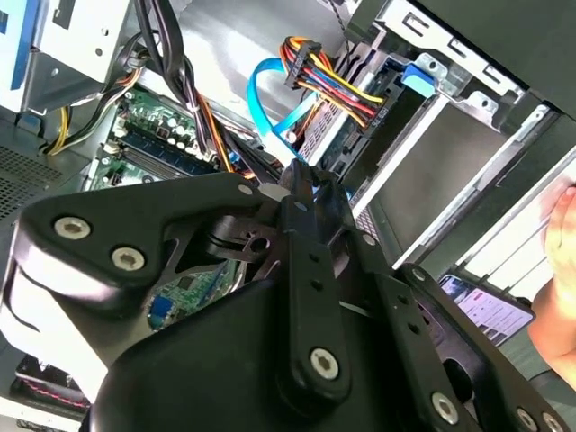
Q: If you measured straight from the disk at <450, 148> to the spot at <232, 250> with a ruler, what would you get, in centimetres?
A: 21 centimetres.
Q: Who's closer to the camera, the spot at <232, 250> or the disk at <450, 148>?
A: The spot at <232, 250>.
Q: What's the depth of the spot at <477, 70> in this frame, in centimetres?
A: 16 centimetres.
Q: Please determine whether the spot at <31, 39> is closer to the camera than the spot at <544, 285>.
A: Yes.
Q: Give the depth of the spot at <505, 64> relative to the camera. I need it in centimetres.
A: 16 centimetres.
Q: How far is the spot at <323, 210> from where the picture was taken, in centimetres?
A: 14 centimetres.
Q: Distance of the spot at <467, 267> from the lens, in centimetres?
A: 44 centimetres.
